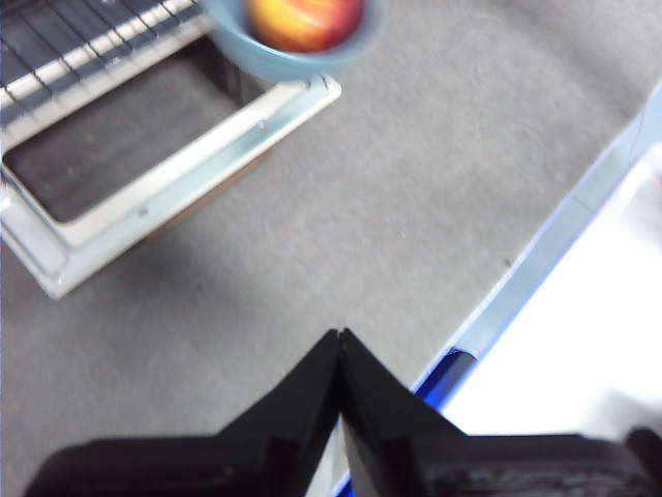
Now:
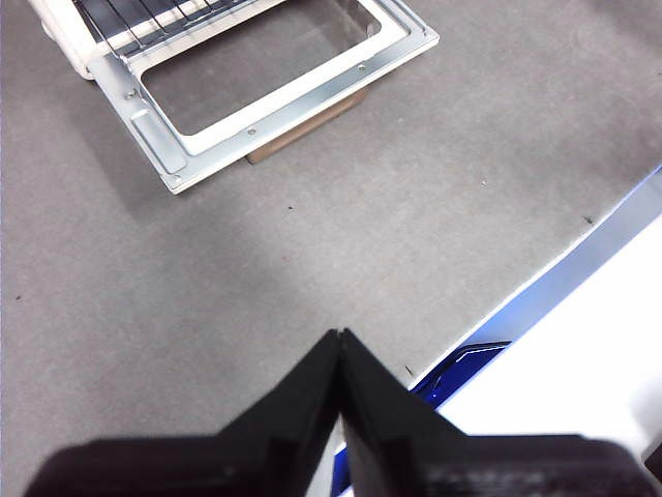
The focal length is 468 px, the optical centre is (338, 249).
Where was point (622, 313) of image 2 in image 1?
[550, 356]
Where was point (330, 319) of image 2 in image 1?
hidden
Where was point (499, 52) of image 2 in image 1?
[402, 94]
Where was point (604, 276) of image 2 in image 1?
[529, 320]
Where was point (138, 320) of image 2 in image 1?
[29, 449]
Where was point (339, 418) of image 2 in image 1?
on the gripper
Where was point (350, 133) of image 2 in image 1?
[258, 194]
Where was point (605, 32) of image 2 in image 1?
[502, 65]
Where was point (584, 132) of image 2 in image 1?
[494, 170]
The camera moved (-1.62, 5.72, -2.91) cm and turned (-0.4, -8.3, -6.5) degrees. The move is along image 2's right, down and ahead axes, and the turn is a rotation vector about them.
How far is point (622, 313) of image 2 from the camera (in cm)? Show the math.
Match in image 1: (550, 356)
Lens distortion: small
With the camera's turn undone = (550, 356) rotated by (0.4, 8.3, 6.5) degrees = (623, 390)
Parallax in y = 390 - 313 = 77 px
Pixels from centre = 390 - 249 = 141 px
Depth = (focal length * move down - pixels from centre * move ahead) / parallax = (468 * 5.72 - 141 * (-2.91)) / 77 = (2676.96 - (-410.31)) / 77 = 3087.27 / 77 = 40.1 cm
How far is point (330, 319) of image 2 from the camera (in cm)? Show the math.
Match in image 1: hidden, so can't triangulate
Depth ~ 39.3 cm
